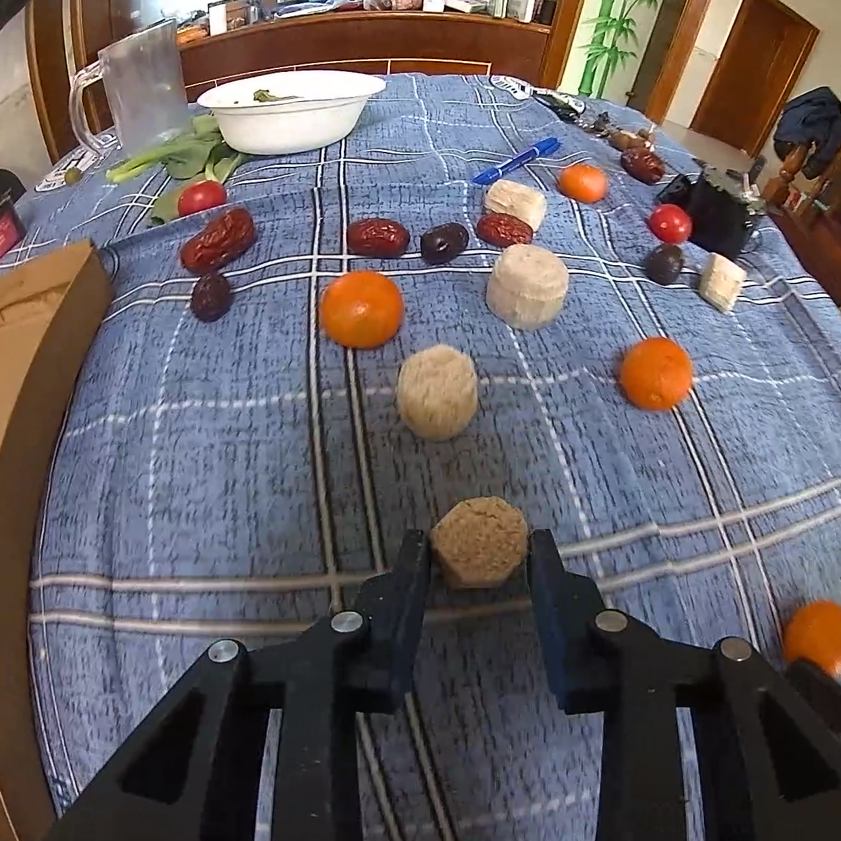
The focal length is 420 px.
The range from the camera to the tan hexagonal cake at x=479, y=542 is 11.5 cm.
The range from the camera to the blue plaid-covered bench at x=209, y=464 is 13.0 cm.
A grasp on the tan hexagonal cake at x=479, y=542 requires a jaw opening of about 2.8 cm.
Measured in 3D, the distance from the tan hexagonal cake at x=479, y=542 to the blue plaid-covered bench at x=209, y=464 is 10.2 cm.
